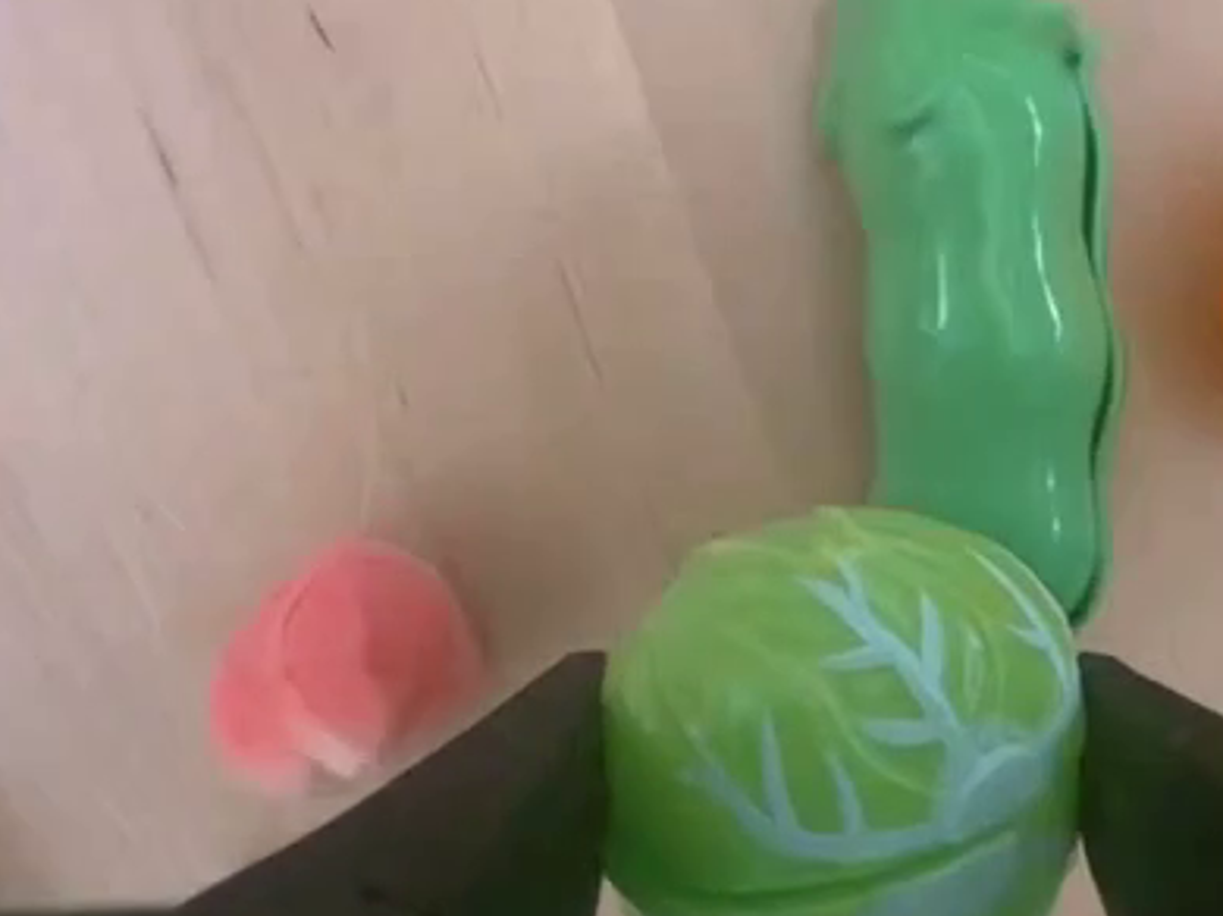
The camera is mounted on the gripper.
Operator: If a robot told to pick up whichever of the pink fruit at column 340, row 669 or the green pea pod is on the right grabbed the wrong one, which did it grab?
Robot: the pink fruit
Operator: Which side edge, right or left, would the pink fruit at column 340, row 669 leave the frame through if it took the shortest horizontal path out?
Robot: left
